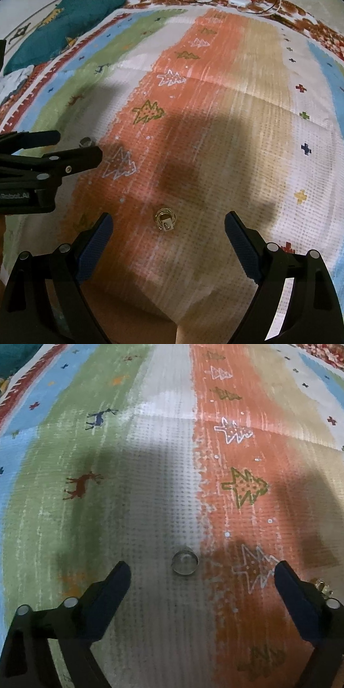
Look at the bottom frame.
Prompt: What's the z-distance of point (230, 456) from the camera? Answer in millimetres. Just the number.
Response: 169

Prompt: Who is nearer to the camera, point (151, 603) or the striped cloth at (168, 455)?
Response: point (151, 603)

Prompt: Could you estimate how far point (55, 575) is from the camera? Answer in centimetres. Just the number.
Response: 12.6

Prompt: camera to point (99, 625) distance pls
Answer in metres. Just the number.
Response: 0.069

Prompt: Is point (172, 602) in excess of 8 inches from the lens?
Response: no

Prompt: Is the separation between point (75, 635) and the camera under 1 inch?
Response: no

